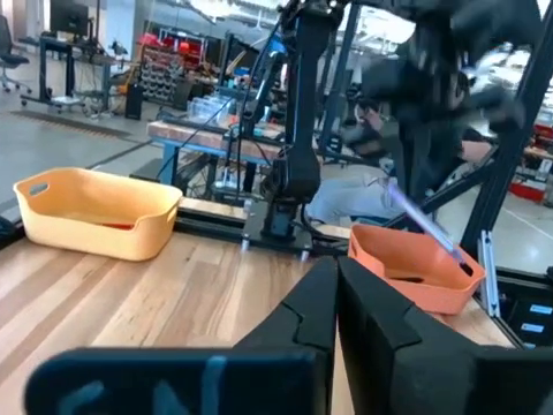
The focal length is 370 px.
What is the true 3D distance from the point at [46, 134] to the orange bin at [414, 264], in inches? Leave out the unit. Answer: 176.1
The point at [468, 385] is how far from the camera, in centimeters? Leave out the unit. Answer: 3.8
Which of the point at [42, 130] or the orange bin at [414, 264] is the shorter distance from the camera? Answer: orange bin at [414, 264]
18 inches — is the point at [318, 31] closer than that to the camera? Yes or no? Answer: No
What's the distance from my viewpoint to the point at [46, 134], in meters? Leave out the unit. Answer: 4.135
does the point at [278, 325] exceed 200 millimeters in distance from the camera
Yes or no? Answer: No
